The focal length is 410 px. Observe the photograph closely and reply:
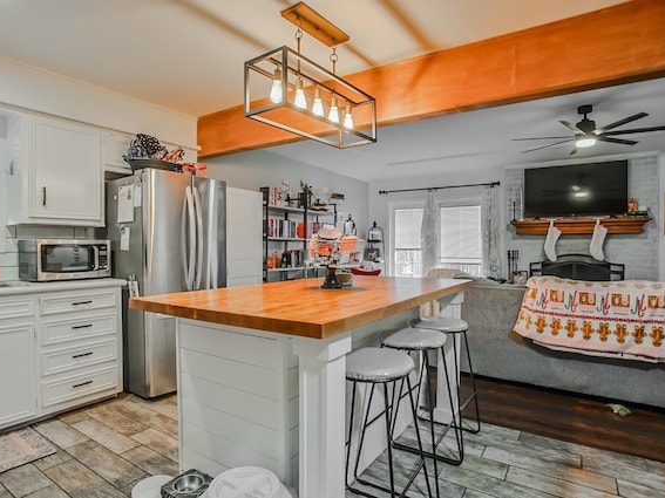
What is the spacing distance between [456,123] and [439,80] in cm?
174

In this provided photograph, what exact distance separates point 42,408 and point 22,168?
5.58 ft

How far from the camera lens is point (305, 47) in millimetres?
2752

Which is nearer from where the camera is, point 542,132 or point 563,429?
point 563,429

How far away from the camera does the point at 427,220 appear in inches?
305

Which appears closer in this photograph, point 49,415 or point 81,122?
point 49,415

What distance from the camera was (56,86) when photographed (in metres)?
3.10

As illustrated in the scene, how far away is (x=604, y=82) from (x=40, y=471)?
3730mm

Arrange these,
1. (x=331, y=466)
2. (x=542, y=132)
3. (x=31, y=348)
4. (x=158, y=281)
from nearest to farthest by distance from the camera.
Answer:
(x=331, y=466) → (x=31, y=348) → (x=158, y=281) → (x=542, y=132)

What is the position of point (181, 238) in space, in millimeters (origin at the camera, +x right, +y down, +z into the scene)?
(-1226, -85, 3269)

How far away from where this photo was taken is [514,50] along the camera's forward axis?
2553 millimetres

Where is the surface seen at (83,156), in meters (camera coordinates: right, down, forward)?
(-2.01, -0.75, 3.24)

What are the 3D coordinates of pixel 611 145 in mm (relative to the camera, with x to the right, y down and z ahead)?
(3799, -1406, 5705)

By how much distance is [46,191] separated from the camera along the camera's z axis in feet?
9.86

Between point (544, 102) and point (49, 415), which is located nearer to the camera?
point (49, 415)

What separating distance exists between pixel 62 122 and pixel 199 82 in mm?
1112

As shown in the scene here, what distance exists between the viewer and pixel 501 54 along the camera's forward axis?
8.51 ft

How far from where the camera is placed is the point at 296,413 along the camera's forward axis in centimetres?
164

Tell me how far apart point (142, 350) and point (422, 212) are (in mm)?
5976

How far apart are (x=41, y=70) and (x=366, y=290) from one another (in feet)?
9.70

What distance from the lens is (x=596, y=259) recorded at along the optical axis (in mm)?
6465

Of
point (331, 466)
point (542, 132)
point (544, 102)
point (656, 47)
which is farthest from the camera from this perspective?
point (542, 132)

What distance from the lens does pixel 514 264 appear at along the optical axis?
7.06 metres
